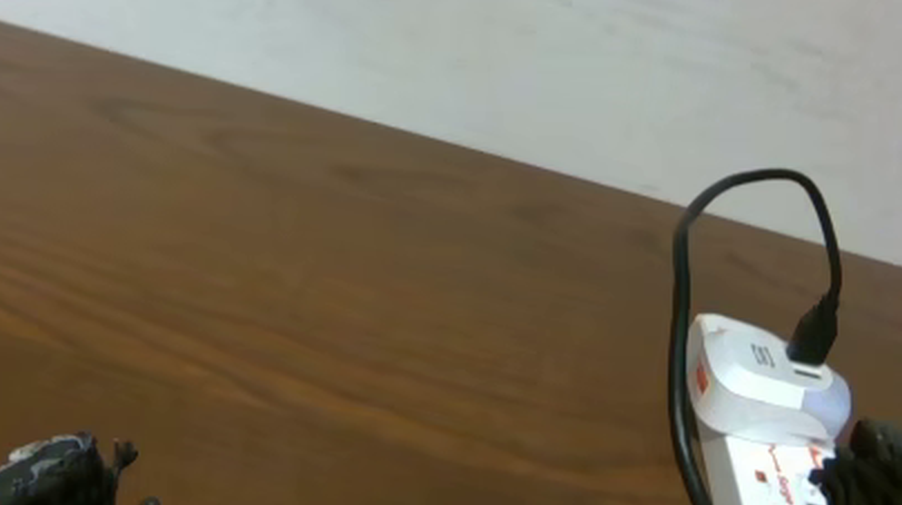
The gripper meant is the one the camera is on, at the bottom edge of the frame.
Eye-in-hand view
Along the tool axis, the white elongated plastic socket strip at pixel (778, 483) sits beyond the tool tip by 17 cm.
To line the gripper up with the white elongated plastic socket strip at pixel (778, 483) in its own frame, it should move 14 cm right and 16 cm down.
